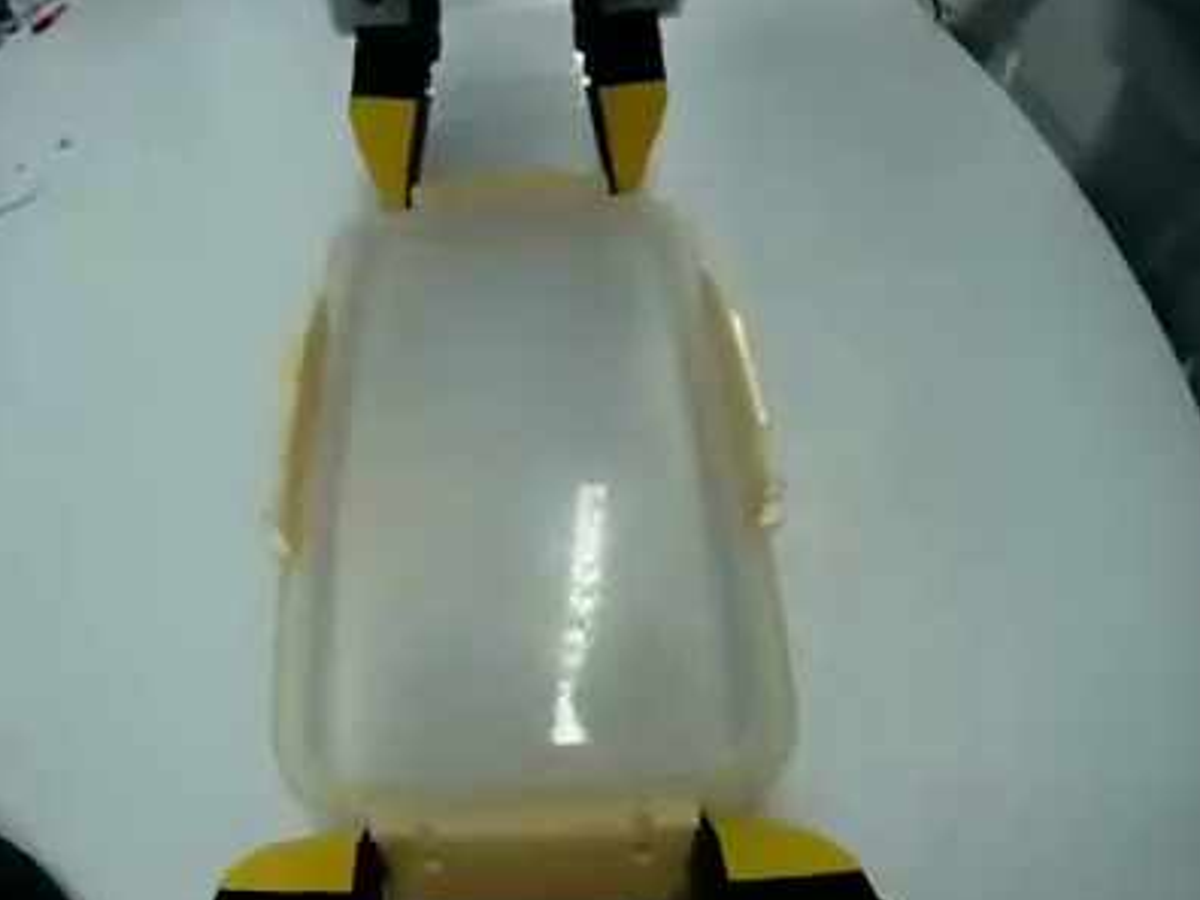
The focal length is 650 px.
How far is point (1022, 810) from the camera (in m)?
0.119
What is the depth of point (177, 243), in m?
0.207
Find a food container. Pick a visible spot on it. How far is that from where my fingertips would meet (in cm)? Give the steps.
Where the fingertips would meet: pixel (525, 778), depth ≈ 12.4 cm
Food container: pixel (531, 616), depth ≈ 14.3 cm
Ahead = object depth − fingertip depth = 14.3 − 12.4 = 1.9 cm
Right of the fingertips ≈ 0.1 cm
Down from the fingertips ≈ -3.1 cm
Distance = √(ahead² + right² + down²) = √(1.9² + 0.1² + (-3.1)²) = 3.6 cm
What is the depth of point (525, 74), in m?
0.242
